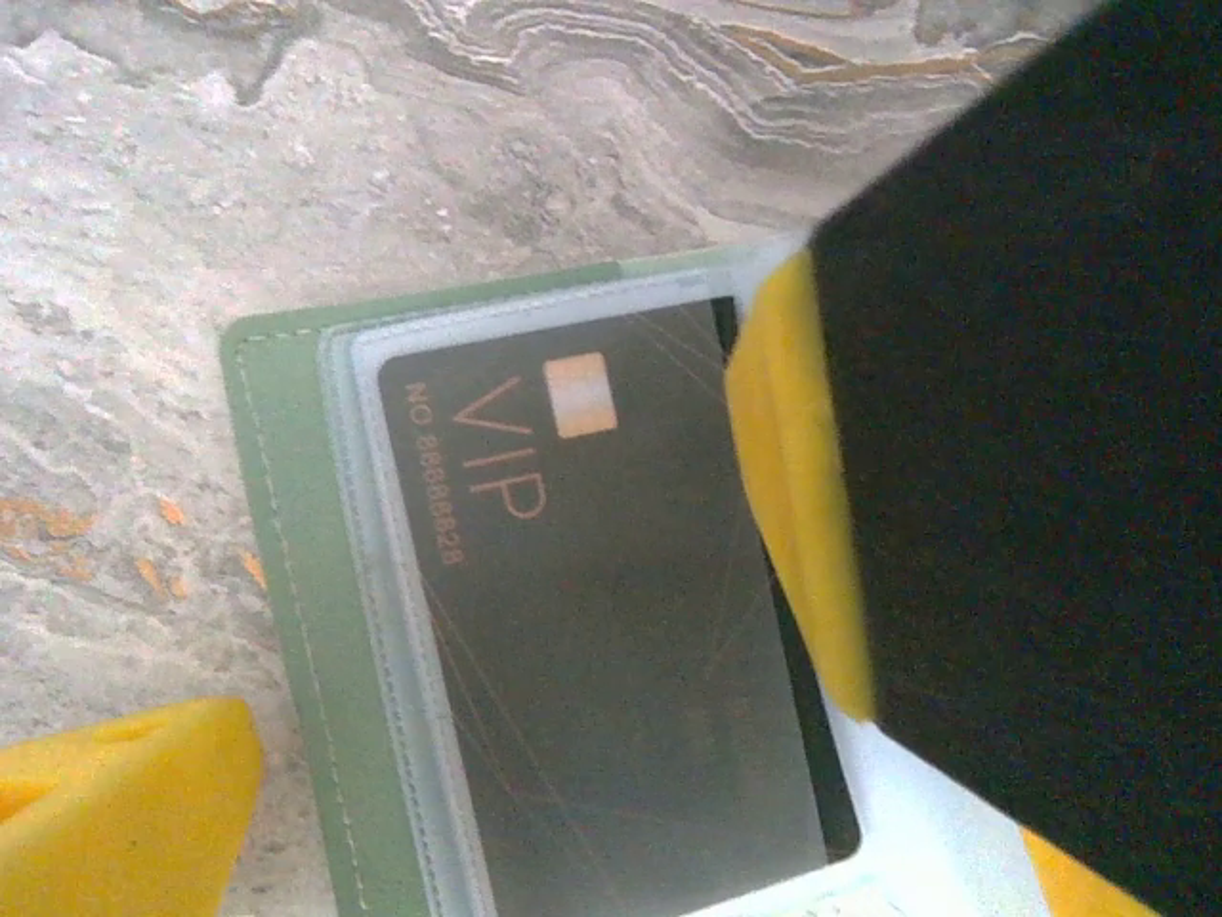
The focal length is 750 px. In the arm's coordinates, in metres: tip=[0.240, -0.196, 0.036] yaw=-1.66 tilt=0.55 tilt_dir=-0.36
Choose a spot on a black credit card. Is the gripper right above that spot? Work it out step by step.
Black credit card: at (611, 633)
Spot straight below the gripper: (617, 717)
Offset right in the picture ≈ -0.001 m
Offset up in the picture ≈ 0.012 m
Picture right, in the arm's axes = (cos(yaw), sin(yaw)) = (cos(-1.66), sin(-1.66)) = (-0.089, -0.996)
Picture up, in the arm's axes = (-sin(yaw), cos(yaw)) = (0.996, -0.089)
Move = offset right × picture right + offset up × picture up = -0.001 × (-0.089, -0.996) + 0.012 × (0.996, -0.089) = (0.012, 0.000) m
New position = tip + move = (0.240, -0.196) + (0.012, 0.000) = (0.252, -0.196) m
Distance to move = √(0.012² + 0.000²) = 0.012 m
Lined up (within 0.02 m)? 0.012 < 0.02, so yes
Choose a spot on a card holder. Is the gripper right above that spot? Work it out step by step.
Card holder: at (289, 575)
Spot straight below the gripper: (617, 717)
Offset right in the picture ≈ -0.047 m
Offset up in the picture ≈ 0.020 m
Picture right, in the arm's axes = (cos(yaw), sin(yaw)) = (cos(-1.66), sin(-1.66)) = (-0.089, -0.996)
Picture up, in the arm's axes = (-sin(yaw), cos(yaw)) = (0.996, -0.089)
Move = offset right × picture right + offset up × picture up = -0.047 × (-0.089, -0.996) + 0.020 × (0.996, -0.089) = (0.024, 0.045) m
New position = tip + move = (0.240, -0.196) + (0.024, 0.045) = (0.264, -0.151) m
Distance to move = √(0.024² + 0.045²) = 0.051 m
Lined up (within 0.02 m)? 0.051 ≥ 0.02, so no
